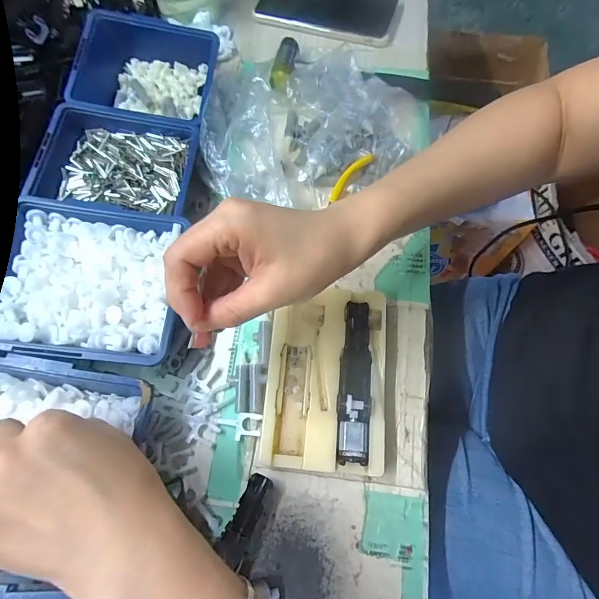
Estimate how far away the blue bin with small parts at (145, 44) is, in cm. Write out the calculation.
Edges: (76, 53), (211, 80)
Actual span ~ 13.8 cm
Span in the image = sqrt((211 - 76)**2 + (80 - 53)**2) = 138 px
Focal length ~ 380 px
Distance = focal length * actual span / span in the image = 380 * 13.8 / 138 = 38.0 cm
